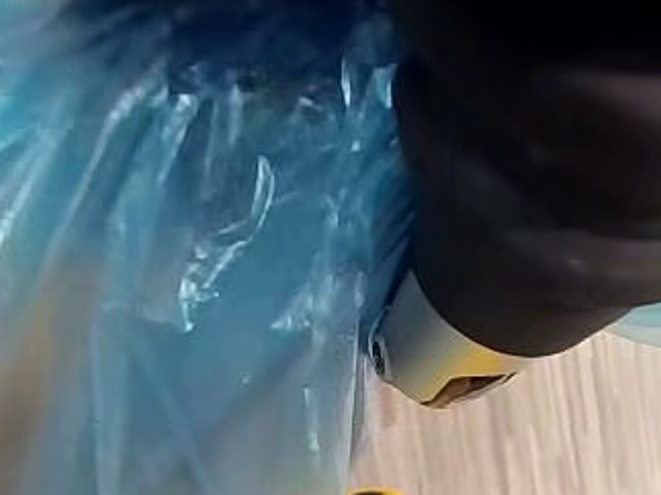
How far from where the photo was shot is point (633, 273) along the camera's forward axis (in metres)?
0.07

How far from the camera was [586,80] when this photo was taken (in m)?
0.06

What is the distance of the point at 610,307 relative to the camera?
0.08 m

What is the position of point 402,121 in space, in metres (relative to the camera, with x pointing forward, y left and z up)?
(0.082, -0.010, 0.017)

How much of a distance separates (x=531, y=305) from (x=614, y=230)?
0.02 m

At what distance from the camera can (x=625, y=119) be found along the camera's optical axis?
5.8 cm

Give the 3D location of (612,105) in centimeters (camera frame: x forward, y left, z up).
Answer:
(5.8, -2.7, 1.4)

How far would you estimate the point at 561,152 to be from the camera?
2.52 inches

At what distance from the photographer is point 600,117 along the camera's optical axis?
2.33 inches

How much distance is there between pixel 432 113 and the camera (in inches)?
3.03

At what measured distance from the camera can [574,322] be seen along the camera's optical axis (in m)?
0.08

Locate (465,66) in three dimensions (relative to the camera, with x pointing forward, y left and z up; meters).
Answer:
(0.067, -0.015, 0.020)

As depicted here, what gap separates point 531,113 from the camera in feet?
0.21
